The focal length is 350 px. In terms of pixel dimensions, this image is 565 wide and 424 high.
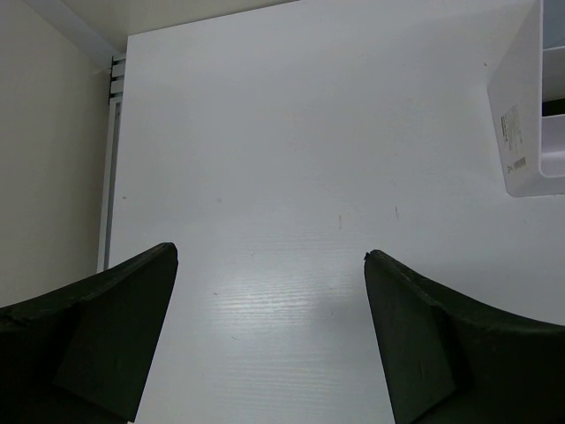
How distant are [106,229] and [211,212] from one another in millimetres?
164

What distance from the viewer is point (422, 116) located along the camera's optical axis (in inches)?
16.14

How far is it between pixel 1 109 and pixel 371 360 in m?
0.491

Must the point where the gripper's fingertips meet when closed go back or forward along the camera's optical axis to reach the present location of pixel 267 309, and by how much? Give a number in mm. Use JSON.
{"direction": "forward", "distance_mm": 248}

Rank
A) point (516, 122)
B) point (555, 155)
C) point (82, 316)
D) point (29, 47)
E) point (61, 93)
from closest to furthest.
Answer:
1. point (82, 316)
2. point (516, 122)
3. point (555, 155)
4. point (29, 47)
5. point (61, 93)

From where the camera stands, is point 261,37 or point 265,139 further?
point 261,37

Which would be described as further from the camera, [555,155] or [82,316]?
[555,155]

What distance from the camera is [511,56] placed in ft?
1.099

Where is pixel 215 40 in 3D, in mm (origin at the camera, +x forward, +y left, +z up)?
(498, 96, 253)

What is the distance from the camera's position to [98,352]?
0.291 feet

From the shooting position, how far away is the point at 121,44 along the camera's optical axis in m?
0.549

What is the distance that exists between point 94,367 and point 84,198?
46.9 cm

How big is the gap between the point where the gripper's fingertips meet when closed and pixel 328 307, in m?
0.256

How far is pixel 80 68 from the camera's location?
0.505m

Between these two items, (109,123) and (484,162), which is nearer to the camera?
(484,162)

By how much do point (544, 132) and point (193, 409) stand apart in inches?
18.16

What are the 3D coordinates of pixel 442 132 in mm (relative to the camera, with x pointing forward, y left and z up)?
(401, -186, 96)

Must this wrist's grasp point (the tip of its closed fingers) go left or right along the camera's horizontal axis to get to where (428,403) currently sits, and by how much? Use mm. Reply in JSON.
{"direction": "right", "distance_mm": 42}

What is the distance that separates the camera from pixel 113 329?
0.096 metres

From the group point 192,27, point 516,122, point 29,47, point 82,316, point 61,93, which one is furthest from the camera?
point 192,27

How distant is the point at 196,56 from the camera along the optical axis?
0.500 meters

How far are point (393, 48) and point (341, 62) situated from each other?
67 millimetres

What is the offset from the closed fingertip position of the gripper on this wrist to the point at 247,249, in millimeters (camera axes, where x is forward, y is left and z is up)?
(269, 36, -25)

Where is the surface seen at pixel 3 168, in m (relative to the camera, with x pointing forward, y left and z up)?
(0.381, 0.309, 0.052)

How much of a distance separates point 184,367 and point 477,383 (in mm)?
399

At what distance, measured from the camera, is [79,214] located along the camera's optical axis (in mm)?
478

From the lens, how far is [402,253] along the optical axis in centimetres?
38.0
